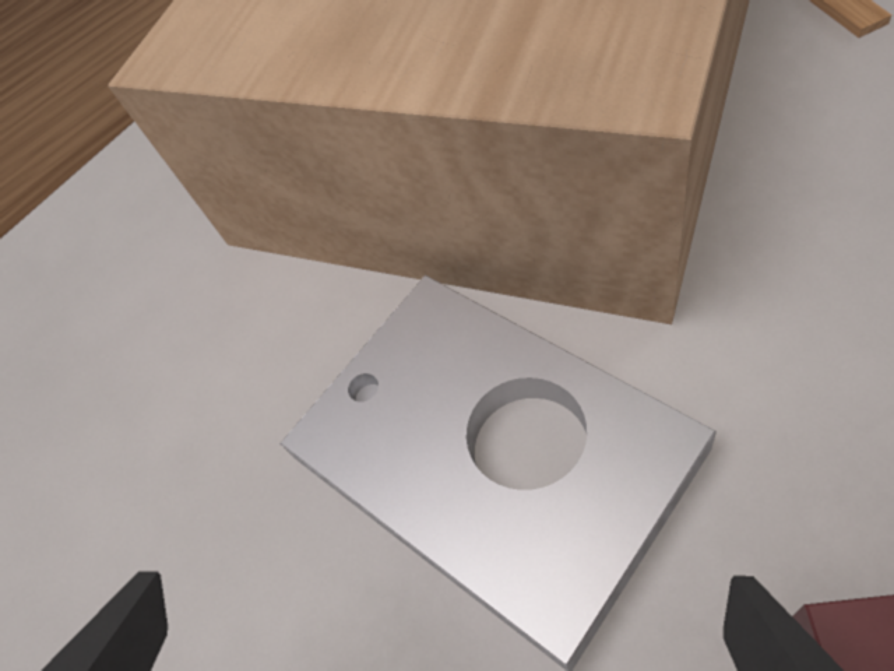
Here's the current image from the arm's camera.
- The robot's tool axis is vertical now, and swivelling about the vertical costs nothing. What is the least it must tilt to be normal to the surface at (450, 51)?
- Around 0°.
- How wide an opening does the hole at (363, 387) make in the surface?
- Around 1 centimeter.
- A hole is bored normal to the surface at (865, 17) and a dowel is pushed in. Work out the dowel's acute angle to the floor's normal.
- Around 1°.
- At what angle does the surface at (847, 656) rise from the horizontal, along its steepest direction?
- Around 0°.
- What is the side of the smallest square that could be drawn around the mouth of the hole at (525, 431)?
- Around 3 centimeters.
